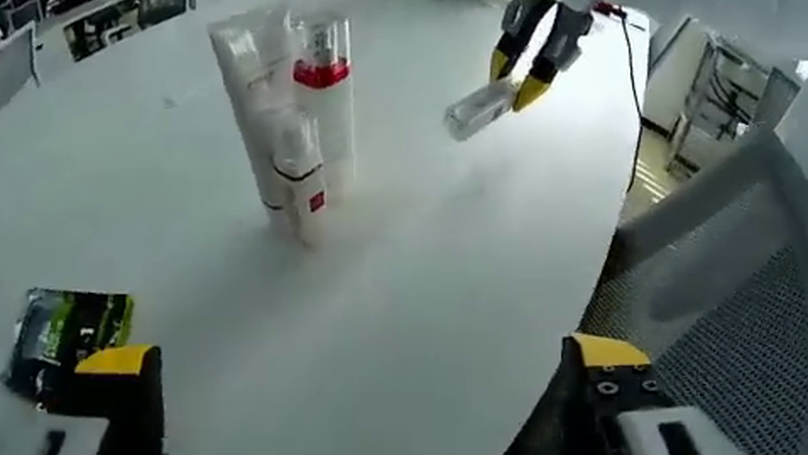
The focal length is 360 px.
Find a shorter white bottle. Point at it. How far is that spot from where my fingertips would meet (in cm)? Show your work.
Where the fingertips would meet: at (357, 319), depth ≈ 12.4 cm
Shorter white bottle: at (296, 146), depth ≈ 22.8 cm
Ahead = object depth - fingertip depth = 22.8 - 12.4 = 10.4 cm
Right of the fingertips ≈ -4.1 cm
Down from the fingertips ≈ -7.3 cm
Total distance = √(ahead² + right² + down²) = √(10.4² + (-4.1)² + (-7.3)²) = 13.4 cm
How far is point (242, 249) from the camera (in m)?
0.291
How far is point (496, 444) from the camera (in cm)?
17.0
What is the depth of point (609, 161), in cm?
37.0
